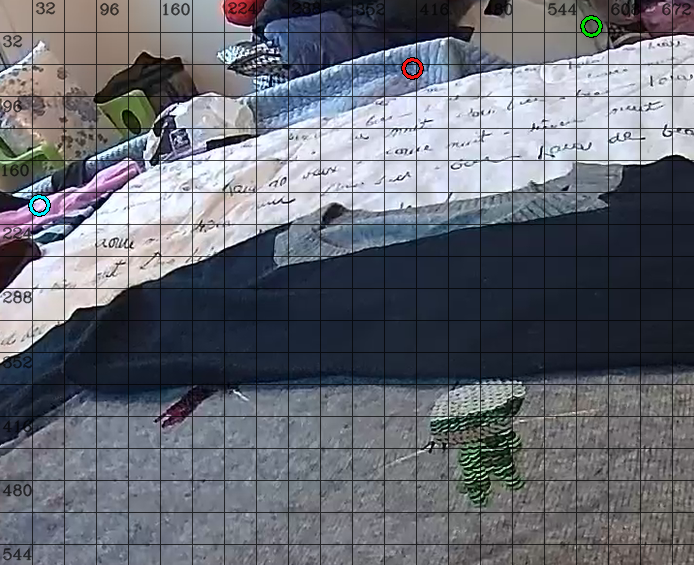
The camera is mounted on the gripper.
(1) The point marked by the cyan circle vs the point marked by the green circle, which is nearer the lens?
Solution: the point marked by the cyan circle
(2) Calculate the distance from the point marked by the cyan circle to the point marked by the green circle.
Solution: ~150.7 centimetres
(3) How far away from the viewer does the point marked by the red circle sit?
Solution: ~106.1 centimetres
